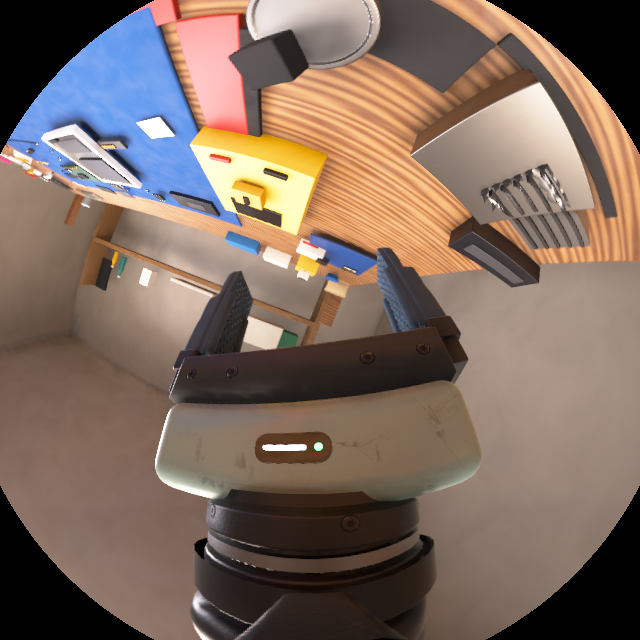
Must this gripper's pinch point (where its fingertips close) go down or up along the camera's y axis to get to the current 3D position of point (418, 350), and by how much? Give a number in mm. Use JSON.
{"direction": "down", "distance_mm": 41}

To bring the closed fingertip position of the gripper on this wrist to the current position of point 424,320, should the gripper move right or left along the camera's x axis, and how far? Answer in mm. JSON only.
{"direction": "right", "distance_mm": 50}

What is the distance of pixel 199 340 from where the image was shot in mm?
94

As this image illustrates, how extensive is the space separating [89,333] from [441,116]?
3787 mm

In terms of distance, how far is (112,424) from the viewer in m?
1.164

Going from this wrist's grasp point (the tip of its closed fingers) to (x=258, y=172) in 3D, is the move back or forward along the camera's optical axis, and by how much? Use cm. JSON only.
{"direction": "forward", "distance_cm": 13.4}

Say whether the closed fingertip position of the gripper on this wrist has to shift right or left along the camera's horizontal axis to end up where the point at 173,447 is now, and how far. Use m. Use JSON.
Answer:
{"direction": "left", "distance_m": 0.036}

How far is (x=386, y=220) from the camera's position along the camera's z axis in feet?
1.326

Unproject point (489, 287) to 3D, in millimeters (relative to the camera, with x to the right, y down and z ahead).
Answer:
(1127, -216, 1127)

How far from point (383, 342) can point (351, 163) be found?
1.051 feet

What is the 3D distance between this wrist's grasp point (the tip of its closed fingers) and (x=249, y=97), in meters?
0.257

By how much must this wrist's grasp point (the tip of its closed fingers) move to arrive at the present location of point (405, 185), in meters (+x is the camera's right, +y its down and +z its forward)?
(0.138, -0.174, 0.121)

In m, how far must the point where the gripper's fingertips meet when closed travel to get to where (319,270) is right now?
1.087

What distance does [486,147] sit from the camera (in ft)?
0.340

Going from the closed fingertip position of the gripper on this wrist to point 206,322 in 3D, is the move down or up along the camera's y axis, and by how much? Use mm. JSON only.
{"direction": "down", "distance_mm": 33}

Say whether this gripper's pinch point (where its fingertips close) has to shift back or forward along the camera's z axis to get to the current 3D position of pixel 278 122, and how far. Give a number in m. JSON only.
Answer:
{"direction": "forward", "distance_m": 0.063}

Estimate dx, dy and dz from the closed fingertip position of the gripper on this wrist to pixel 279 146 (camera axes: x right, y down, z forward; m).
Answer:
(-0.054, -0.228, 0.099)

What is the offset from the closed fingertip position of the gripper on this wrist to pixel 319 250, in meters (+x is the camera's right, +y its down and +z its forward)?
(0.005, -0.198, 0.543)

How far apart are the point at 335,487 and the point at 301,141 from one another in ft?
1.218

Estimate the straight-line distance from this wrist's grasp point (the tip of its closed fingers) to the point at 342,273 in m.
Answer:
0.942
